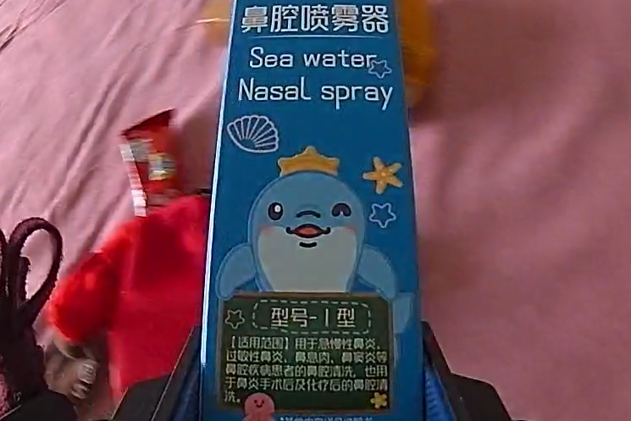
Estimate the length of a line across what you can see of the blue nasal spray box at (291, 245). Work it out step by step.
Real size ≈ 4.5 cm
Opposite edges: (209, 244), (415, 248)
Apparent size = √((415 − 209)² + (248 − 244)²) = 206 px
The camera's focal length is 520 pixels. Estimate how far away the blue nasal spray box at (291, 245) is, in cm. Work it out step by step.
Depth = focal length × real size ÷ apparent size = 520 × 4.5 ÷ 206 = 11.4 cm
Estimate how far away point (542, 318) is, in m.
0.272
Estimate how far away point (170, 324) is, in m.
0.285
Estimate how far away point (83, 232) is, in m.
0.414
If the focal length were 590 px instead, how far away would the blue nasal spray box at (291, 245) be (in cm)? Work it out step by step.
Depth = focal length × real size ÷ apparent size = 590 × 4.5 ÷ 206 = 12.9 cm
